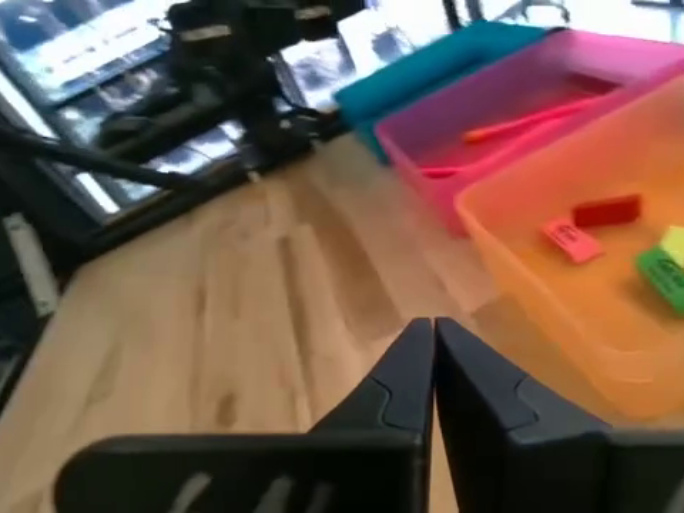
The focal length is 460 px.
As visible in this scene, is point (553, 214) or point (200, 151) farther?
point (200, 151)

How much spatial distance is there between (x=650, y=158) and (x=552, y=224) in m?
0.105

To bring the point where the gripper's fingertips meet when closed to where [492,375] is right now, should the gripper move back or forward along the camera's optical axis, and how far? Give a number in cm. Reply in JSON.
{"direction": "back", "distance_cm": 3.5}

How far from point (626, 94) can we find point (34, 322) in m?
0.738

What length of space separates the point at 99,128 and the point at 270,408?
3.287ft

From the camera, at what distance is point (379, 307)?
381 millimetres

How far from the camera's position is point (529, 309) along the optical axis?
29.6 centimetres

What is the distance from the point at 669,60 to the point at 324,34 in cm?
36.8

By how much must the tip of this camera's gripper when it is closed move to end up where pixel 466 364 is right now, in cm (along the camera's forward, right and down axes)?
(-2.9, -0.1, 0.0)

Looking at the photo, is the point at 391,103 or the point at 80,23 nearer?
the point at 391,103

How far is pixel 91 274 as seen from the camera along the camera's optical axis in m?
0.703

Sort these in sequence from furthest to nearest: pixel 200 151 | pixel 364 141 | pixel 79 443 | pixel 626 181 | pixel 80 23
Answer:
pixel 80 23, pixel 200 151, pixel 364 141, pixel 79 443, pixel 626 181

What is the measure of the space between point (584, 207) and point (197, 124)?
2.973ft

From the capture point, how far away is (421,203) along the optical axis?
0.477 meters

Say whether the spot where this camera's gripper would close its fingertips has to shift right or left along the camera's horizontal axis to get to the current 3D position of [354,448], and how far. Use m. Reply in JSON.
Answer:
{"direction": "left", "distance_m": 0.022}

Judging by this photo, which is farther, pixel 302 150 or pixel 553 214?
pixel 302 150

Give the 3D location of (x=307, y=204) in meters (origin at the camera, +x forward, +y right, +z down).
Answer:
(0.587, -0.042, -0.065)

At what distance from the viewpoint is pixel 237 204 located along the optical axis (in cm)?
67.9

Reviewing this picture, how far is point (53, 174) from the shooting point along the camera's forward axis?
737 mm

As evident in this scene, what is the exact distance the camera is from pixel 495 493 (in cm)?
6.1

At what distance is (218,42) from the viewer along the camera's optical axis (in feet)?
1.643

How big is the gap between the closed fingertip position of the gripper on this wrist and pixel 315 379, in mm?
256

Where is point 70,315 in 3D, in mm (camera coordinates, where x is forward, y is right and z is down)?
(623, -342, 75)

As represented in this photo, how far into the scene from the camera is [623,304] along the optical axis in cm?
27.9

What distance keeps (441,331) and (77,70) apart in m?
3.991

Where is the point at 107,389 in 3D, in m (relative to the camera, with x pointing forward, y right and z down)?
(0.457, -0.218, 0.125)

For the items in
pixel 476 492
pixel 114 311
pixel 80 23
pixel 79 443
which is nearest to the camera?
pixel 476 492
